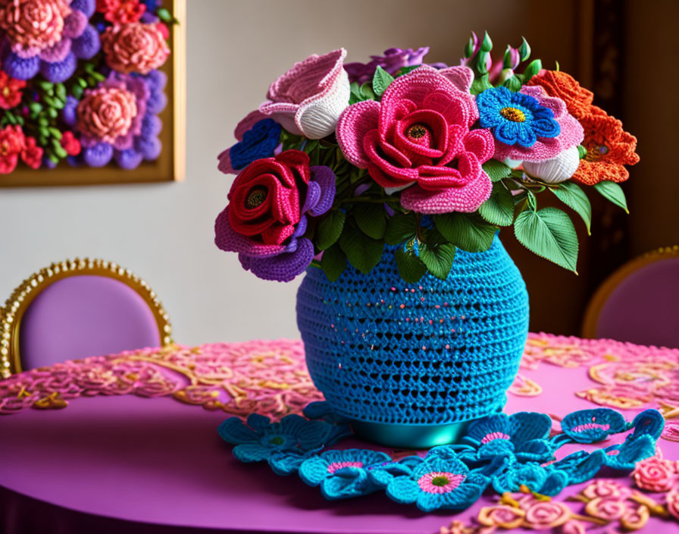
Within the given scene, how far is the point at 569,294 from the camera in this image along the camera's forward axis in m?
2.81

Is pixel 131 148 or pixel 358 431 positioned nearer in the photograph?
pixel 358 431

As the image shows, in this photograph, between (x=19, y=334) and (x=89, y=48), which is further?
(x=89, y=48)

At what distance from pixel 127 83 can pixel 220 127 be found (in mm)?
373

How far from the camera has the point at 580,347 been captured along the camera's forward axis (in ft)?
4.43

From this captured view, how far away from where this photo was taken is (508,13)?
107 inches

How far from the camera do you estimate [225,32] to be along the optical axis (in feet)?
8.02

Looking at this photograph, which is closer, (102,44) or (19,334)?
(19,334)

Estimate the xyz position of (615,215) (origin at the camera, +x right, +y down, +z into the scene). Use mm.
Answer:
(1049, -194, 2613)

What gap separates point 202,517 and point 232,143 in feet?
6.48

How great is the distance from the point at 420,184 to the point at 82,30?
5.73 ft

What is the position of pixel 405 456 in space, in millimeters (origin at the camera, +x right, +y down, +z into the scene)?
(76, 219, 799)

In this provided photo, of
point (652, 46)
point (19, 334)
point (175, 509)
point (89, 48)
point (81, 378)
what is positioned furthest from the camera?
point (652, 46)

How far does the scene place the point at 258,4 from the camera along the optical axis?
247 cm

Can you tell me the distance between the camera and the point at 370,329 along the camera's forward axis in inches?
30.2

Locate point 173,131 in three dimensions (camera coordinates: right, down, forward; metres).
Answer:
(-0.57, -0.46, 2.34)

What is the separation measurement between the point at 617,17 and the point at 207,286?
184 centimetres

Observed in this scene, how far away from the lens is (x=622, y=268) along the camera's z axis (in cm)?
166

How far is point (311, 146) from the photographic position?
0.80 m

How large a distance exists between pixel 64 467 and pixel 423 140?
53 centimetres

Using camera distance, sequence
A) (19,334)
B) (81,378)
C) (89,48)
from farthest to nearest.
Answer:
(89,48)
(19,334)
(81,378)

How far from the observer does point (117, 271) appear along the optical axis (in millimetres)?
1545

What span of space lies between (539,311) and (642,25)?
1146 millimetres
